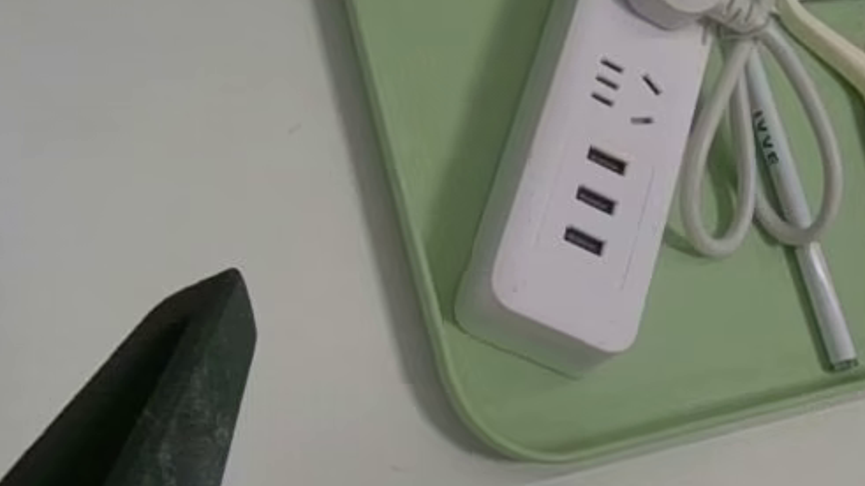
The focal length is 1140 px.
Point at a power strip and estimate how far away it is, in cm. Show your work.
Location: (596, 141)
Endpoints: (548, 26), (703, 74)
Apparent size = √((703 - 548)² + (74 - 26)²) = 162 px
Actual size ≈ 5.2 cm
Depth = focal length × actual size / apparent size = 1140 × 5.2 / 162 = 36.6 cm
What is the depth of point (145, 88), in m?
0.322
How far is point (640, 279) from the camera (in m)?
0.338
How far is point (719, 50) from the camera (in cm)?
39.2
